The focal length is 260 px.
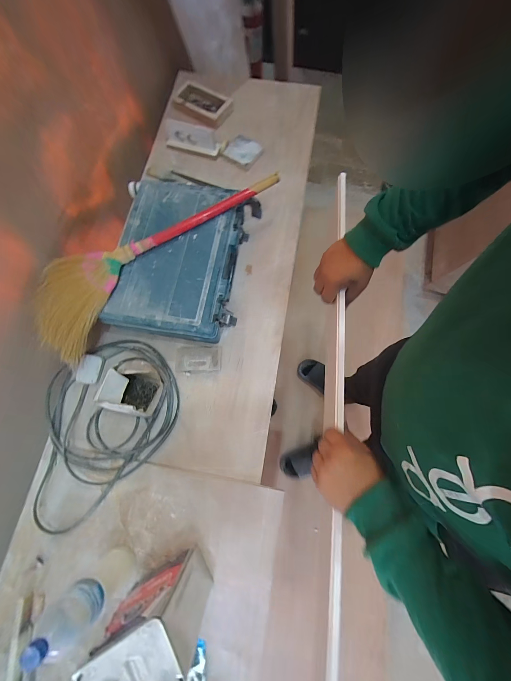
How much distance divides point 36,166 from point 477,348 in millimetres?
1026

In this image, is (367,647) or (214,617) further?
(367,647)

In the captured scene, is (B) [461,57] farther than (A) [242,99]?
No

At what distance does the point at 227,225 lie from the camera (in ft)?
2.40

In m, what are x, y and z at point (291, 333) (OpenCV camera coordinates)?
(0.172, -0.034, 1.235)

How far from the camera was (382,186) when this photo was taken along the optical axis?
1432 mm

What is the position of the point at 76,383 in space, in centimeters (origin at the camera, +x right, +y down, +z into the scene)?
(-50.4, 12.1, 72.5)

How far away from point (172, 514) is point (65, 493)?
10.92 inches

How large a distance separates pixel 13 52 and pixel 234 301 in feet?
2.39

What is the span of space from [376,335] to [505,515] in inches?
51.83

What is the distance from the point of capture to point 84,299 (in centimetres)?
69.8

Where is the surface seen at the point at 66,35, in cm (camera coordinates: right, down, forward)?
(-48.0, -77.2, 65.2)

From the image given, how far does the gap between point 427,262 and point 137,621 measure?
1.59 m

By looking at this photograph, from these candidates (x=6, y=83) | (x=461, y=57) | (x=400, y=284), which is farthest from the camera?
(x=400, y=284)

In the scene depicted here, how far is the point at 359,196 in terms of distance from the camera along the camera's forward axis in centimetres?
140.3

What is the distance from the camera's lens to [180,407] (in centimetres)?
72.8

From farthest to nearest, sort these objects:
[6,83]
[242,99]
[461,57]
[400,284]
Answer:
1. [400,284]
2. [242,99]
3. [6,83]
4. [461,57]

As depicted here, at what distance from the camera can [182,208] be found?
30.39 inches

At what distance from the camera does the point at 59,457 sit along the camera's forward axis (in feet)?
2.19

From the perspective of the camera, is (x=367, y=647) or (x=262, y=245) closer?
(x=262, y=245)

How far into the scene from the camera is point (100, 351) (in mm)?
755

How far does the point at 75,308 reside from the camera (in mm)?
699

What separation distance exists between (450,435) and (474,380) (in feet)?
0.19
